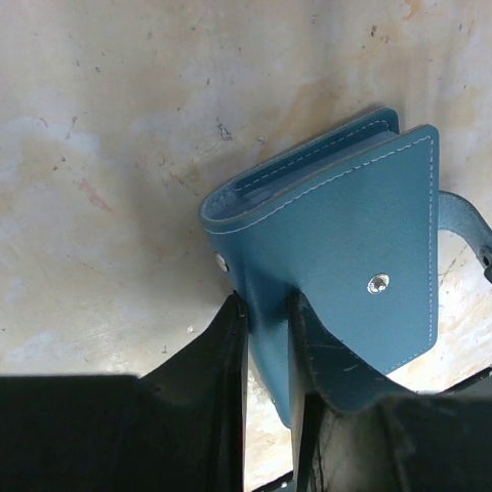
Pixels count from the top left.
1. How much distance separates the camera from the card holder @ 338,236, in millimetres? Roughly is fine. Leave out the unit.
138
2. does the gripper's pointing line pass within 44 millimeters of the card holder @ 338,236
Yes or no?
yes
